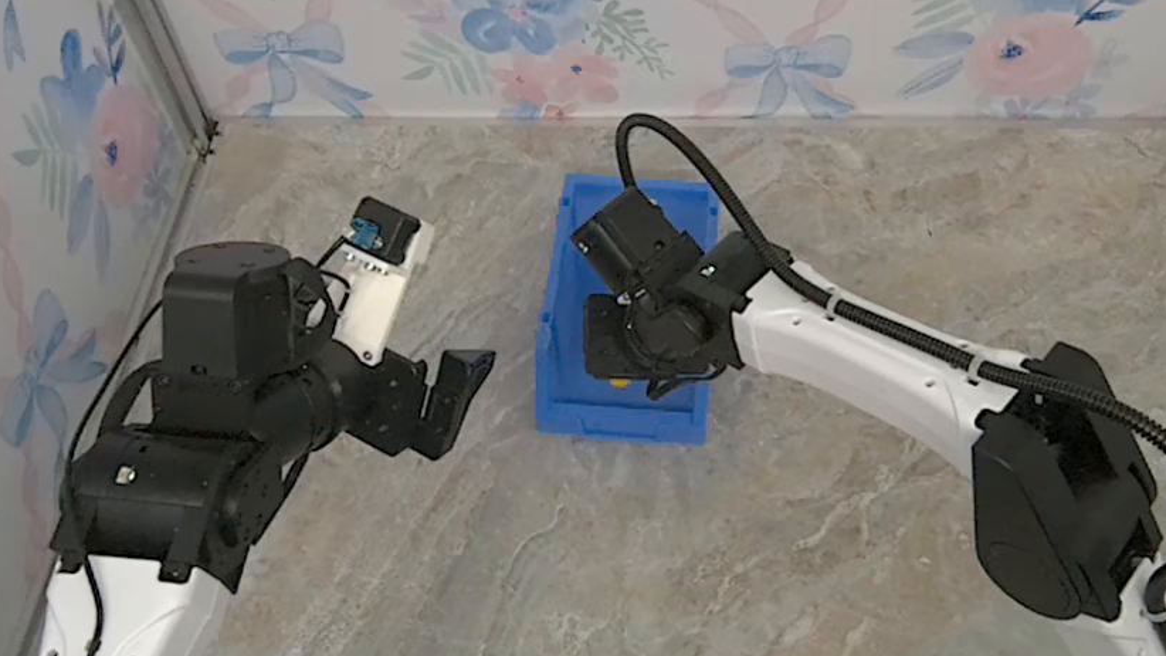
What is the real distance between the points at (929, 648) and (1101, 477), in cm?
34.8
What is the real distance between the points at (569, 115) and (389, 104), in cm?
21.2
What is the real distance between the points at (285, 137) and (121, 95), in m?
0.177
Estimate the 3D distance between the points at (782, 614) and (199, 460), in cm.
55.1
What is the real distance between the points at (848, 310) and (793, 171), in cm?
56.7
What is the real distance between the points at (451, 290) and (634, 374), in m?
0.311
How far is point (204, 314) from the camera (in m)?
0.511
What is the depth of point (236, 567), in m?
0.497
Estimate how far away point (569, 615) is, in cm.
87.9
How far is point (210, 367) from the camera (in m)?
0.517
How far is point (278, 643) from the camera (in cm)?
86.6
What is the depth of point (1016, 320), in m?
1.062
